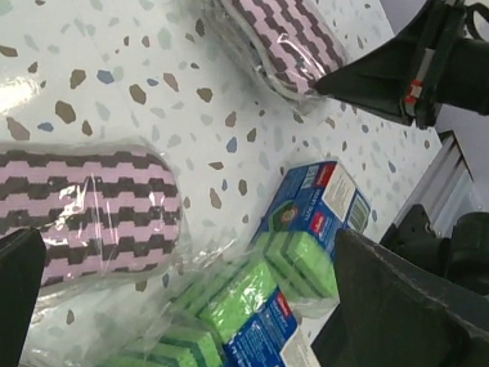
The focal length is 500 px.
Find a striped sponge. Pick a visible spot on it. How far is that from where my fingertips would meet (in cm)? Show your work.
Where the fingertips would meet: at (186, 236), depth ≈ 14.8 cm
Striped sponge: at (301, 265), depth ≈ 44.3 cm
Ahead = object depth - fingertip depth = 44.3 - 14.8 = 29.5 cm
Right of the fingertips ≈ 8.6 cm
Down from the fingertips ≈ 7.5 cm
Total distance = √(ahead² + right² + down²) = √(29.5² + 8.6² + 7.5²) = 31.6 cm
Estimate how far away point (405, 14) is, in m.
0.784
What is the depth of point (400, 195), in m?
0.695
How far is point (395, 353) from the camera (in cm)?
9.8
